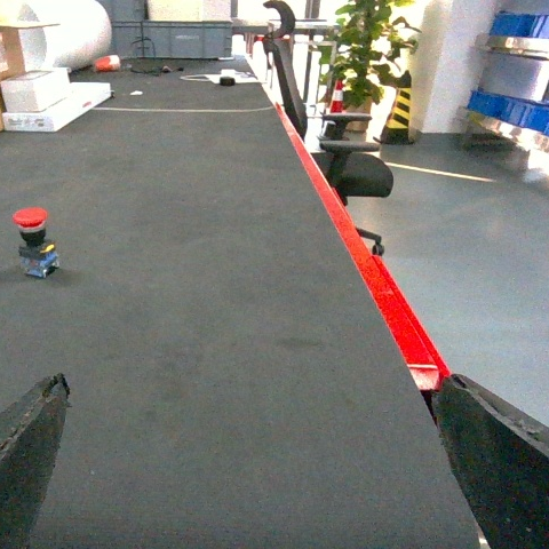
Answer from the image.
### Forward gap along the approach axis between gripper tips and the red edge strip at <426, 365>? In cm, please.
26.7 cm

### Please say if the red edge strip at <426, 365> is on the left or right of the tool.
Right

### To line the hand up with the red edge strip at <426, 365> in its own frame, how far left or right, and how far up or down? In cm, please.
Right: 19.5 cm, then down: 21.7 cm

